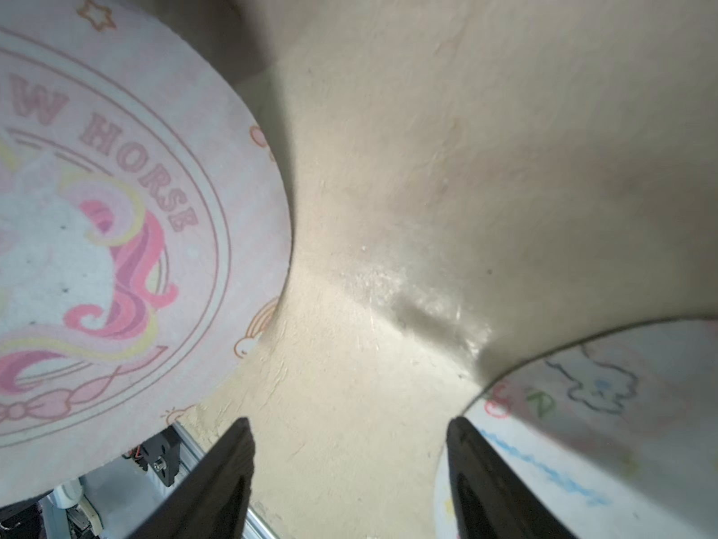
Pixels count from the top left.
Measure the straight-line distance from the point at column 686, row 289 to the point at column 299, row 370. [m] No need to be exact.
0.15 metres.
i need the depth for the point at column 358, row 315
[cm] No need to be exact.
13 centimetres.
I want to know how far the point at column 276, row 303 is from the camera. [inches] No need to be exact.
6 inches.
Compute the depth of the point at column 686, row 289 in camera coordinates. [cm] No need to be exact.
8 centimetres.
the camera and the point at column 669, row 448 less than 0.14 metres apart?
Yes.
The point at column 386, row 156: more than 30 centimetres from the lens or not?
No.
